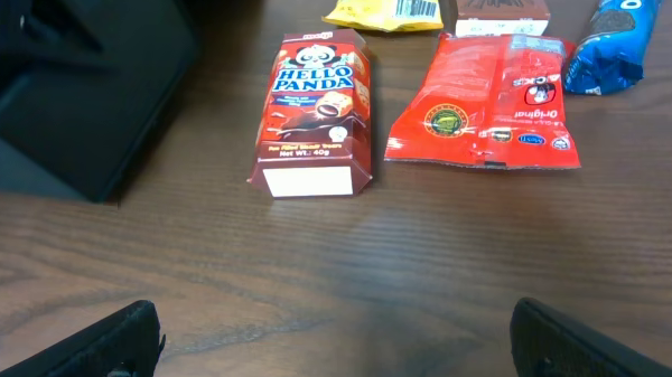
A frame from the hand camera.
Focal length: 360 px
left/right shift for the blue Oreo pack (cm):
20.0 to the right
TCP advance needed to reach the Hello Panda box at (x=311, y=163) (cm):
12.9
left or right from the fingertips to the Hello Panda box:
left
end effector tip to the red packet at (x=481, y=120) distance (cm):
18.6
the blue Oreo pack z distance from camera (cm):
26.2
